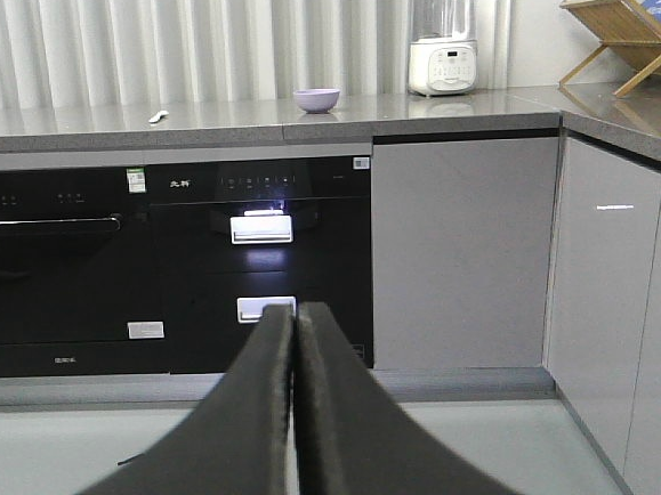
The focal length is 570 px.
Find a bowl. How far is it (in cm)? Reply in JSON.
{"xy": [315, 100], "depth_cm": 153.4}
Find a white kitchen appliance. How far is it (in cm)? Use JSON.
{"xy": [442, 50], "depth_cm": 173.7}
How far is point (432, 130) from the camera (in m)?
1.391
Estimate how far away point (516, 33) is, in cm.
190.5
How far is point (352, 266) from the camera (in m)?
1.522
